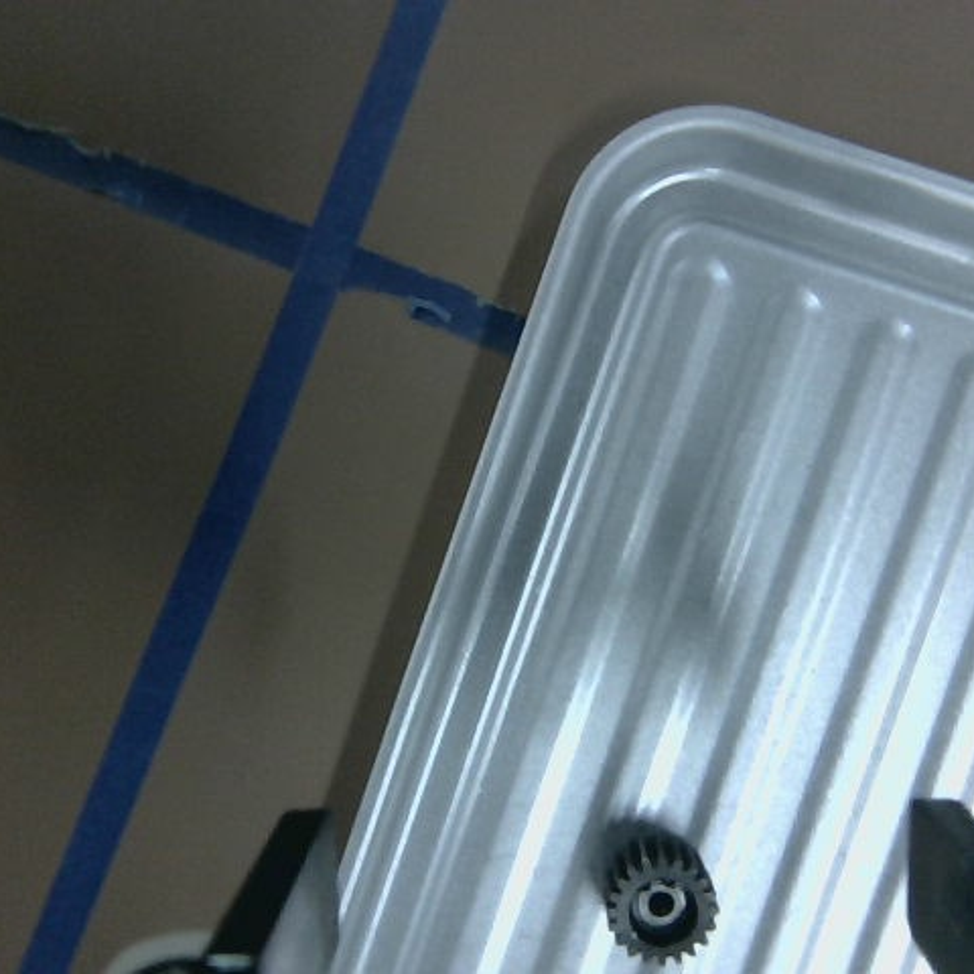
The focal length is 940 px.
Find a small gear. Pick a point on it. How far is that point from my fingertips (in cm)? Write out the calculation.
Where the fingertips would meet: at (615, 829), depth ~ 16.0 cm
Small gear: at (660, 901), depth ~ 18.4 cm
Ahead = object depth - fingertip depth = 18.4 - 16.0 = 2.4 cm
Right of the fingertips ~ 1.1 cm
Down from the fingertips ~ 2.3 cm
Total distance = sqrt(ahead**2 + right**2 + down**2) = sqrt(2.4**2 + 1.1**2 + 2.3**2) = 3.5 cm
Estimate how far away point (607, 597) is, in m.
0.192
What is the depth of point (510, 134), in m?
0.193
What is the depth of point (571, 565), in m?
0.192
